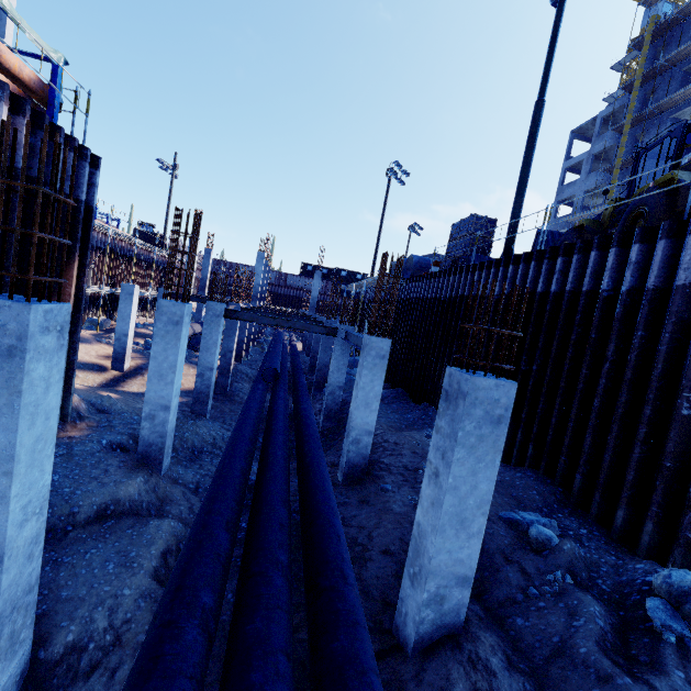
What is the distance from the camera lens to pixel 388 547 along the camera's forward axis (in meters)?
6.50

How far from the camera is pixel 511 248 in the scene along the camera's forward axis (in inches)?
493

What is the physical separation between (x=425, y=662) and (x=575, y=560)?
9.52 ft

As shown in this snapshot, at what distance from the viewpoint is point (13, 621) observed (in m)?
3.71

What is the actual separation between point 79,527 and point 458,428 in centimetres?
683

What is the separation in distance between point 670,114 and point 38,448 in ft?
156

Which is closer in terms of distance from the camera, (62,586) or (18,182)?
(18,182)

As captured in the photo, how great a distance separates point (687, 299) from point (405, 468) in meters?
6.87

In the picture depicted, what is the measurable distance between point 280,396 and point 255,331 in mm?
21453

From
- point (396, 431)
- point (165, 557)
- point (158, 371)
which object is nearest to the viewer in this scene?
point (165, 557)

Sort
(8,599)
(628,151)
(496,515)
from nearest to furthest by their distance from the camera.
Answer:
(8,599) < (496,515) < (628,151)

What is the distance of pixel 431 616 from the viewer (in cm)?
427

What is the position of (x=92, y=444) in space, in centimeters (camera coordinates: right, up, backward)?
(-631, -247, -877)

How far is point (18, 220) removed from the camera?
315 centimetres

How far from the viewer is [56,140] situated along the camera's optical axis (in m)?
3.25

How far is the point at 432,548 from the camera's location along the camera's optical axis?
420cm

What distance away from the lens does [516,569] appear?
5456 mm

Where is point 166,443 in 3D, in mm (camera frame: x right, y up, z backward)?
(-4284, -2336, -8410)

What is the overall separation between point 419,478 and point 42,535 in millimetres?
7446

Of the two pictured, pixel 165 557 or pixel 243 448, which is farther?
pixel 243 448

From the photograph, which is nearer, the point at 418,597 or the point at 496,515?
the point at 418,597

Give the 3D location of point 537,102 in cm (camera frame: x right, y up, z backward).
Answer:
(668, 844, -1219)

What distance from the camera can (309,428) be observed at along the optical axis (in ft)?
31.5
